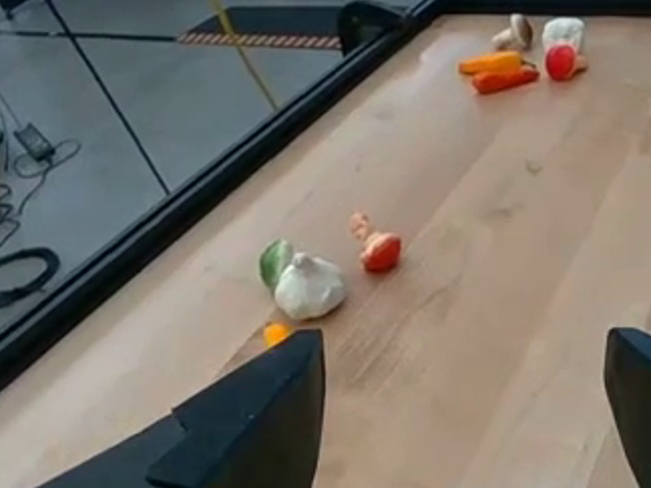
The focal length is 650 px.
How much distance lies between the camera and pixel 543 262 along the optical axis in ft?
1.129

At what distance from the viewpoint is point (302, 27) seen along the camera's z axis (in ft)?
11.163

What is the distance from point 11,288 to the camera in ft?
6.823

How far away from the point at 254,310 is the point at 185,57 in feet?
10.762

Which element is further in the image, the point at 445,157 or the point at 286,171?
the point at 286,171

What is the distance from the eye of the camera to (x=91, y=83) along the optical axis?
344.5cm

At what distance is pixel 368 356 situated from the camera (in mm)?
324

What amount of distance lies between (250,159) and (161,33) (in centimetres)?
361.7

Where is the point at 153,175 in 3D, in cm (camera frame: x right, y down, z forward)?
(-60.9, -24.5, 244.2)

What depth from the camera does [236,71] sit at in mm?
3114

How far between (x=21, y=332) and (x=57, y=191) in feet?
7.607

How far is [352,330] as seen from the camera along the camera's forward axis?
0.341m

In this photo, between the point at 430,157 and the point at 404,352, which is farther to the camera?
the point at 430,157

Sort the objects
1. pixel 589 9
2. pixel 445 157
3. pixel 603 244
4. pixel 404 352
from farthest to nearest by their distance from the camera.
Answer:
pixel 589 9
pixel 445 157
pixel 603 244
pixel 404 352

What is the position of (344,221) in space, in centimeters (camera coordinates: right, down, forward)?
(1.3, -1.4, 42.3)

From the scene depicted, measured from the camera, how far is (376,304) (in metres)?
0.353

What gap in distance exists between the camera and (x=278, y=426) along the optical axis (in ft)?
0.268

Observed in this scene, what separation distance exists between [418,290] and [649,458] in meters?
0.268

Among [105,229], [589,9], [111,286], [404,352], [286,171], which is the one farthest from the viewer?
[105,229]

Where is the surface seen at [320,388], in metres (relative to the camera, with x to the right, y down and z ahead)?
(-0.001, 0.023, 0.102)

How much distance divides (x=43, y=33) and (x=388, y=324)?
4.706 meters

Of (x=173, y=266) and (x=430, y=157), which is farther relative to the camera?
(x=430, y=157)

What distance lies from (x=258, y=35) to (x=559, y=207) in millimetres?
3274
